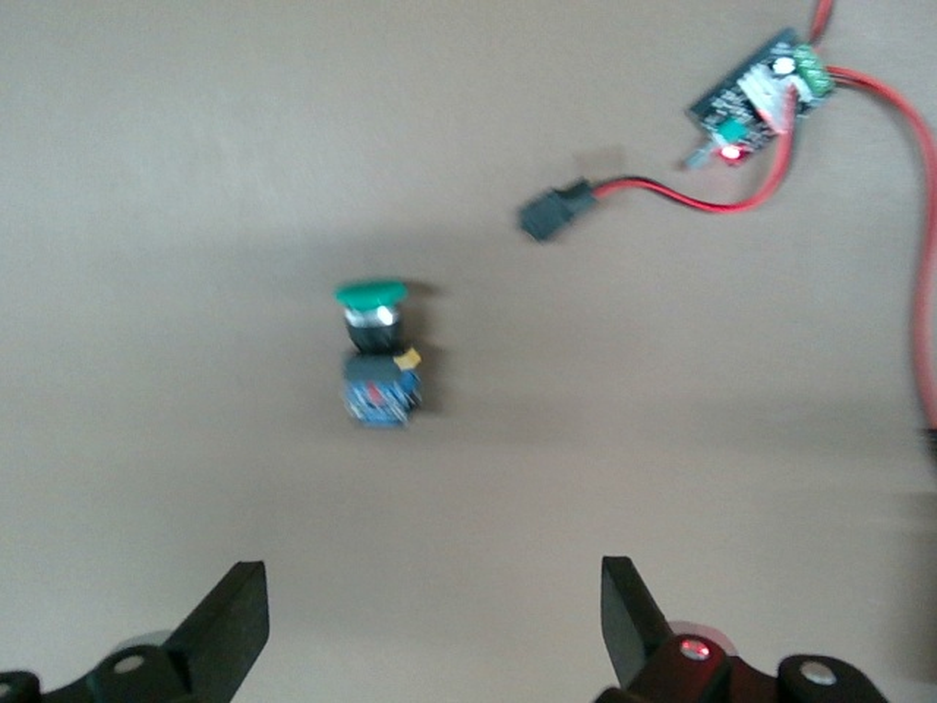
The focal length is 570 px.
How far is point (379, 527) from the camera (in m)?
0.372
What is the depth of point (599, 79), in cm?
27.0
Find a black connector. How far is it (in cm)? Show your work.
Location: (548, 213)
Endpoints: (524, 231), (589, 183)
Size in pixels = sqrt((589 - 524)^2 + (231 - 183)^2) = 81 px
Physical size: about 3.9 cm
Depth = focal length * physical size / size in pixels = 570 * 3.9 / 81 = 27.4 cm
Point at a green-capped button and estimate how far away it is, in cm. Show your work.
Location: (362, 293)
Endpoints: (336, 295), (406, 295)
Size in pixels = 406 - 336 = 70 px
Physical size: about 3.8 cm
Depth = focal length * physical size / size in pixels = 570 * 3.8 / 70 = 30.9 cm
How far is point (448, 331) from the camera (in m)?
0.324
